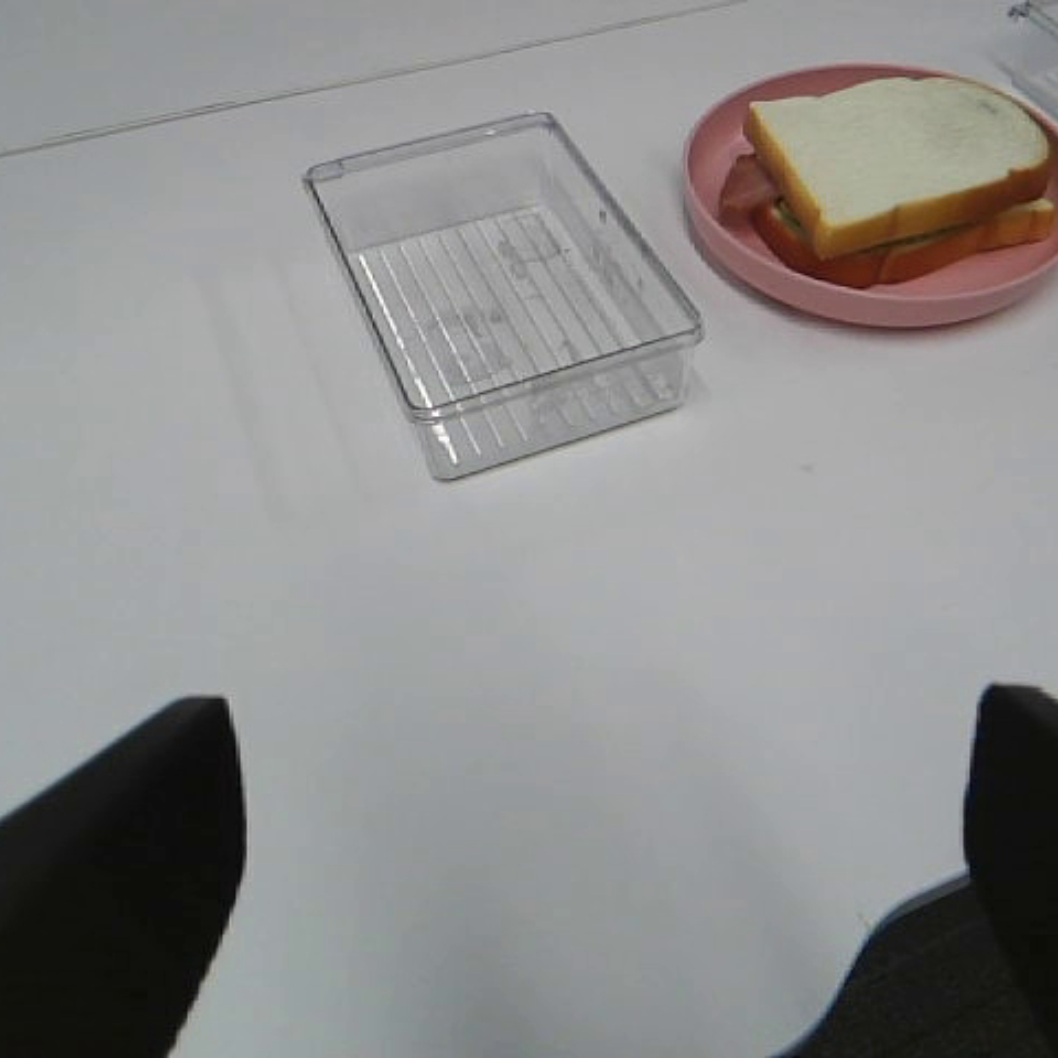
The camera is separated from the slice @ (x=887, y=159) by 54.3 cm.
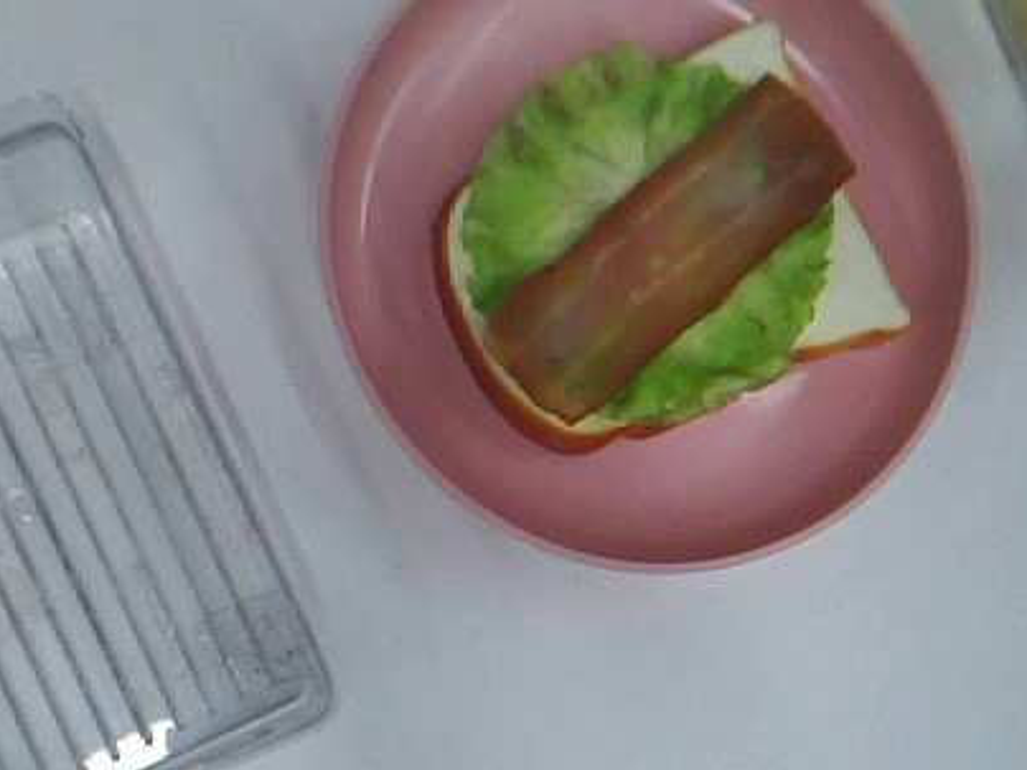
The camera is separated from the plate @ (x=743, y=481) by 41.4 cm.
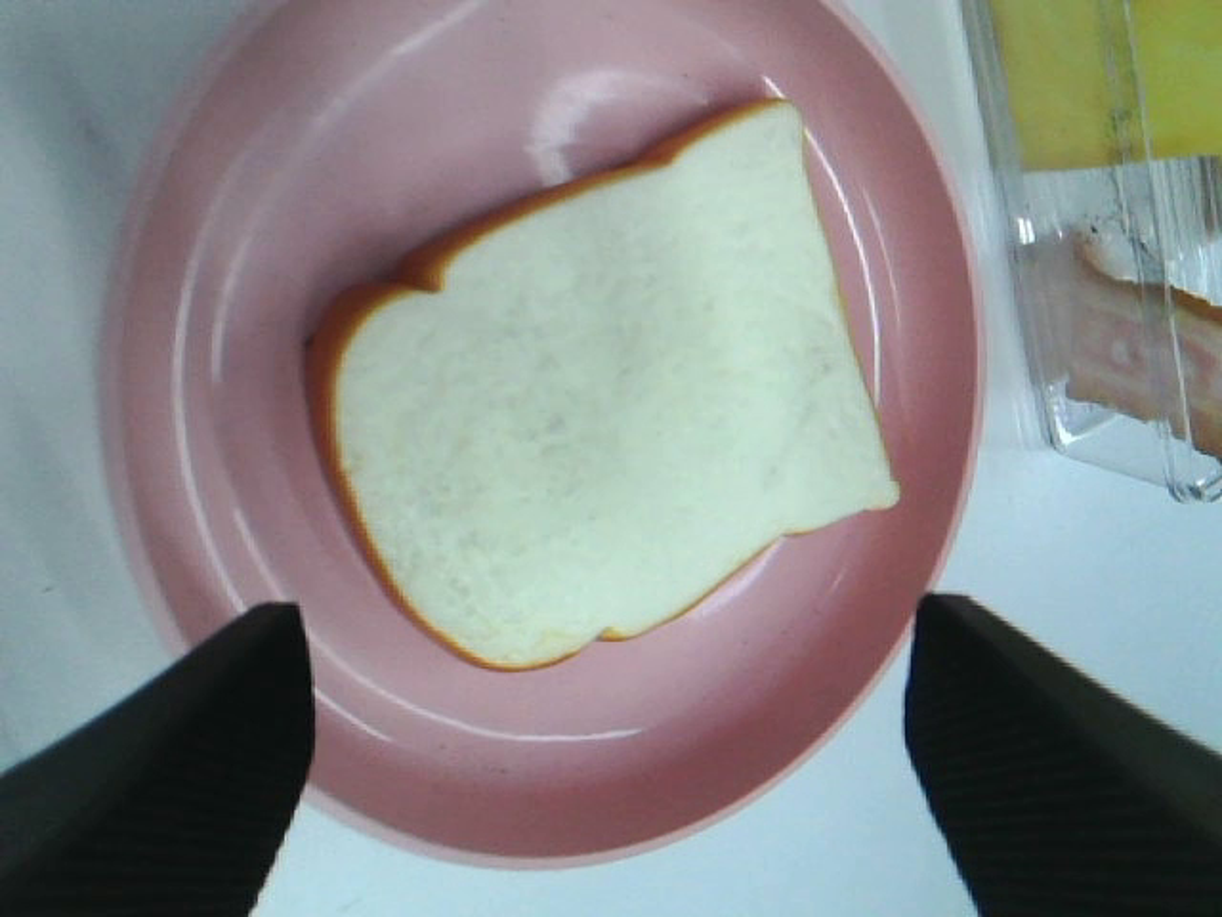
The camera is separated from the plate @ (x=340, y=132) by 19.4 cm.
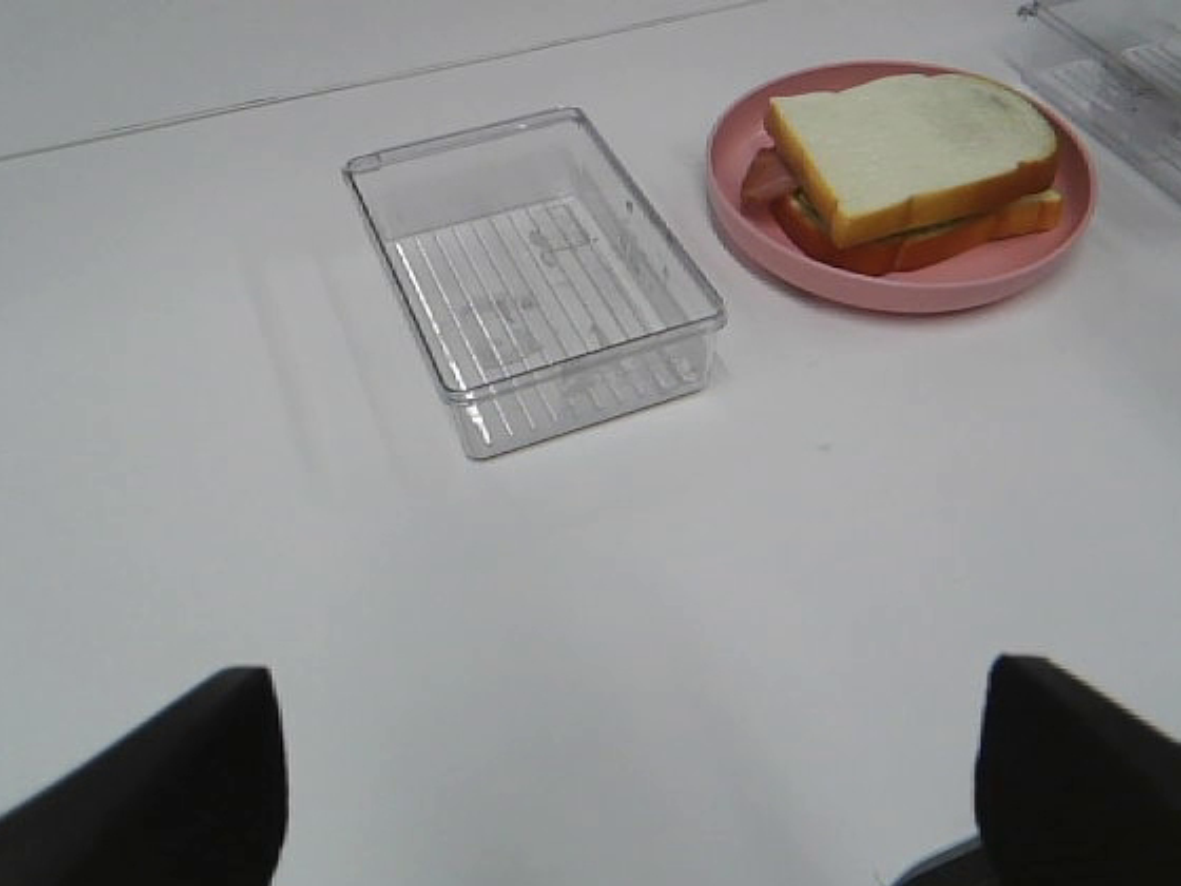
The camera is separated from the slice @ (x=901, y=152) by 54.3 cm.
